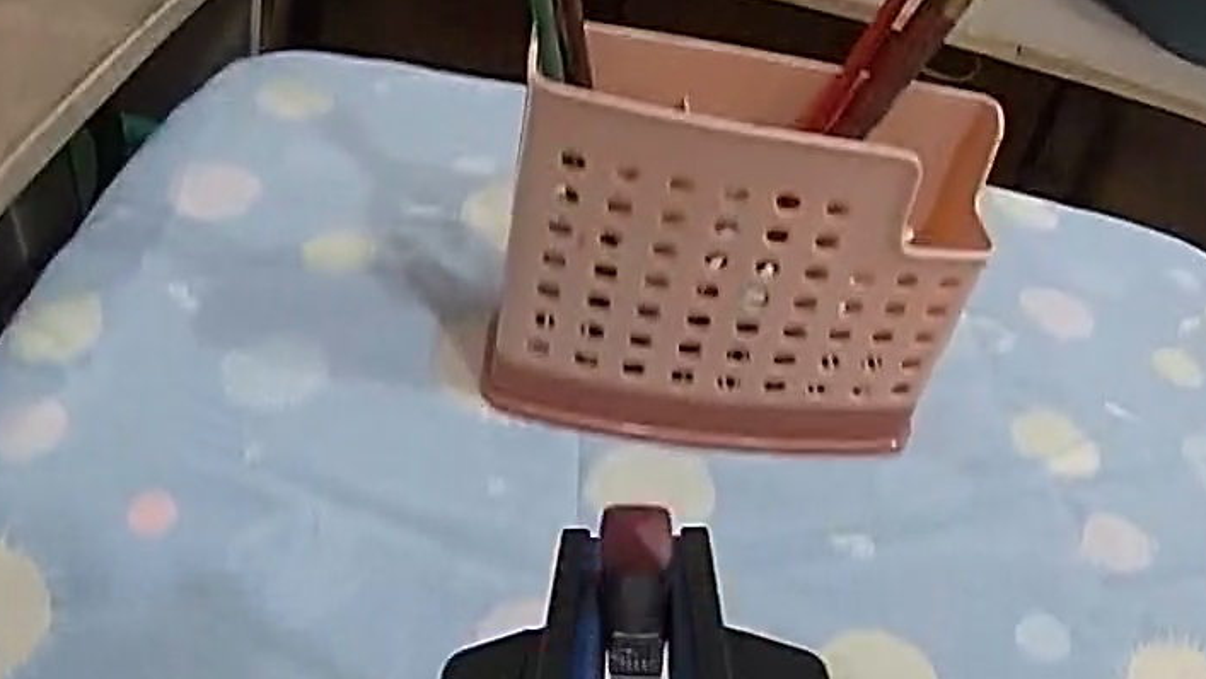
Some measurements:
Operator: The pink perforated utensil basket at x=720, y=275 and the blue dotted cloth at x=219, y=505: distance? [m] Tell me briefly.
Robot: Estimated: 0.201 metres.
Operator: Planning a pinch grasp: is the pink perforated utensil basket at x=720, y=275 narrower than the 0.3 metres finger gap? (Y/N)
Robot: Y.
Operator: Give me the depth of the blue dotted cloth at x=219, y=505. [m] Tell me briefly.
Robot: 0.353 metres, roughly.
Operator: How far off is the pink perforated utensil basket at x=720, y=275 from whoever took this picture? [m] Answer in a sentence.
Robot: I'd say 0.379 metres.
